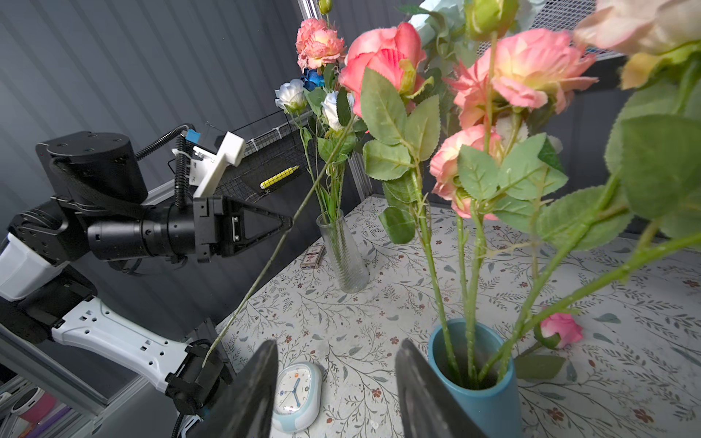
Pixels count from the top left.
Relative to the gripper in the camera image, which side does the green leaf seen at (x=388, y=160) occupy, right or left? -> right
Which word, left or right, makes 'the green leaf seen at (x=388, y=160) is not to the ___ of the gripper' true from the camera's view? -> left
